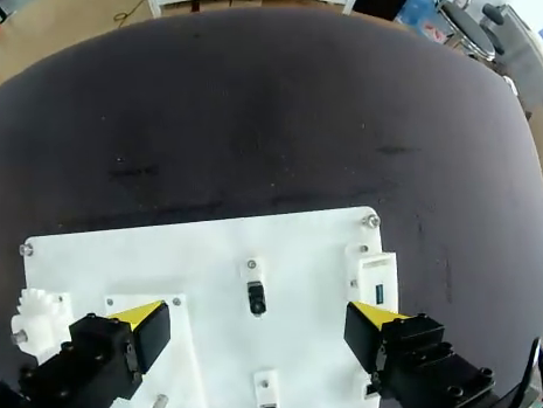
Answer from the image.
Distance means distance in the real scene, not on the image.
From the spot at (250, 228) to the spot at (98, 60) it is 9.0 inches.
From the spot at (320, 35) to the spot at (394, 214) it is 7.2 inches.
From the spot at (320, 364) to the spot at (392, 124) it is 7.9 inches.
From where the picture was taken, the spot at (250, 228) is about 6.1 inches away.
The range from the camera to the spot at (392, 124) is 7.5 inches.
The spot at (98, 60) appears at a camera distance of 6.7 inches.
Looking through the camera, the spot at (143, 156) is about 6.4 inches away.
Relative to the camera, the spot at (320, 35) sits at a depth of 7.9 inches.
